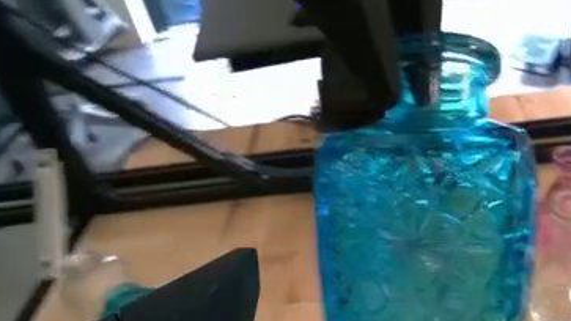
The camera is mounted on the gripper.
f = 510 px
From the camera, how far is the spot at pixel (x=14, y=258)? Measure in m.

The estimated depth of the spot at pixel (x=14, y=258) from the camera is 0.687 m.

How much larger is the depth of the spot at pixel (x=148, y=210) than that of the spot at pixel (x=398, y=158)? Measure in m.

The depth of the spot at pixel (x=148, y=210) exceeds that of the spot at pixel (x=398, y=158) by 0.570 m.

Where along the depth axis is the spot at pixel (x=51, y=8), counting from the camera? Measure in m.

The camera sees the spot at pixel (x=51, y=8) at a depth of 2.263 m.

Find the distance between the spot at pixel (x=296, y=296) and the camera. Measure in m.

The spot at pixel (x=296, y=296) has a depth from the camera of 0.531 m.

Seen from the camera, which is farther off, the spot at pixel (x=126, y=10) or the spot at pixel (x=107, y=166)?

Between the spot at pixel (x=126, y=10) and the spot at pixel (x=107, y=166), the object deeper in the scene is the spot at pixel (x=126, y=10).

